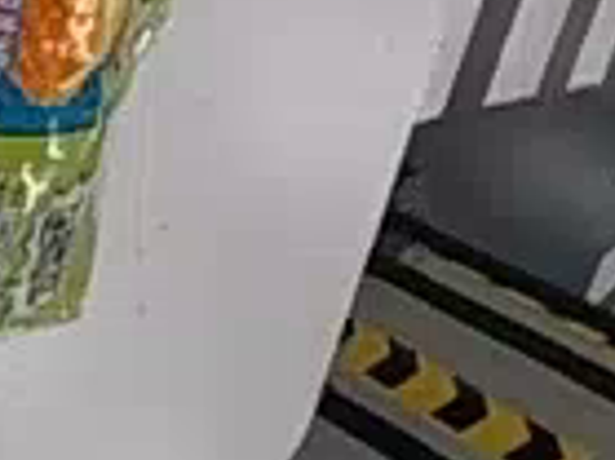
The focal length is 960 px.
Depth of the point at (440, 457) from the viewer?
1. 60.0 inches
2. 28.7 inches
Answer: 1
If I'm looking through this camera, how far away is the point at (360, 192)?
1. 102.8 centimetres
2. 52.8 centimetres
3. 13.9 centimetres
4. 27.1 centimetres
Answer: 2
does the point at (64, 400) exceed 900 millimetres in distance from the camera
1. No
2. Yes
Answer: 1
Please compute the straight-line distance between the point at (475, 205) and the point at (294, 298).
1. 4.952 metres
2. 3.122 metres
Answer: 2
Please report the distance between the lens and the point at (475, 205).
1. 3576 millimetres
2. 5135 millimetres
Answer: 1
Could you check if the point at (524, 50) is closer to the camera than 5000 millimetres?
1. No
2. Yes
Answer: 2
